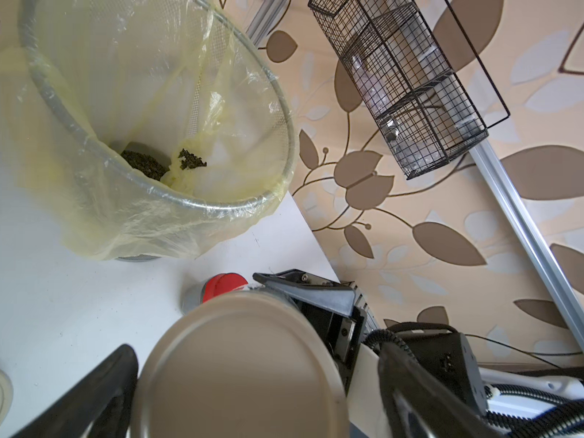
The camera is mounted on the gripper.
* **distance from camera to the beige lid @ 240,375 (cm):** 8
